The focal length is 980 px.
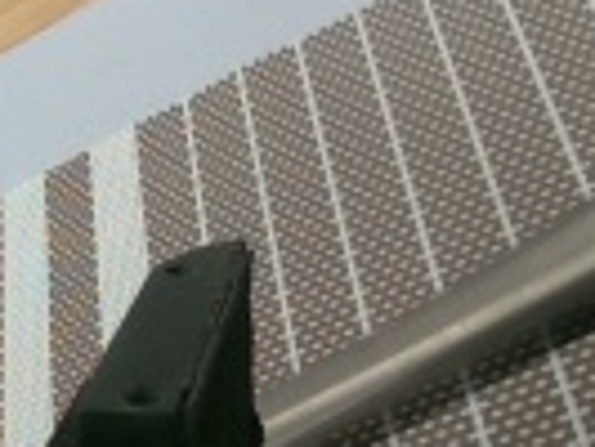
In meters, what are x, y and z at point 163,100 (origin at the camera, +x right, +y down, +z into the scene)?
(-0.027, -0.025, 0.202)

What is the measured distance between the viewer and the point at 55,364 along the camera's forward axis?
0.591 feet

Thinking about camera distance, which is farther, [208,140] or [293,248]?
[208,140]

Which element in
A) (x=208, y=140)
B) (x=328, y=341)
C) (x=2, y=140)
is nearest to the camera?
(x=328, y=341)

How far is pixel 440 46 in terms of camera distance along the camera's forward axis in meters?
0.173

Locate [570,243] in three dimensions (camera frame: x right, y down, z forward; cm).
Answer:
(3.8, 0.3, 13.4)

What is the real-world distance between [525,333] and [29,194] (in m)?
0.115

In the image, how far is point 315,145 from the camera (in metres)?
0.176

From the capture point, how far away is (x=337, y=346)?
0.153 meters

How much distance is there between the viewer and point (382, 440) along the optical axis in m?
0.141

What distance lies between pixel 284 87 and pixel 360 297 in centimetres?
5.1

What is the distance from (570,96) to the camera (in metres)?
0.155

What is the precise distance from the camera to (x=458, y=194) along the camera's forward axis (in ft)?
0.512

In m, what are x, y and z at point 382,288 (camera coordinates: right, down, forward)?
(0.014, 0.010, 0.154)

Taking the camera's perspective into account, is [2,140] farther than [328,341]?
Yes

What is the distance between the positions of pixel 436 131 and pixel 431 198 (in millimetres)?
13

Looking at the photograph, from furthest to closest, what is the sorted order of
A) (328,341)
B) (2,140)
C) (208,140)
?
(2,140)
(208,140)
(328,341)

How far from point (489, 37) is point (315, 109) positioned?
34 mm

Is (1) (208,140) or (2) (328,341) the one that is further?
(1) (208,140)

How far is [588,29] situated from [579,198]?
0.032 meters

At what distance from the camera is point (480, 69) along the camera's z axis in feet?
0.546

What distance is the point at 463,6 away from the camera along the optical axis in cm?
17.5
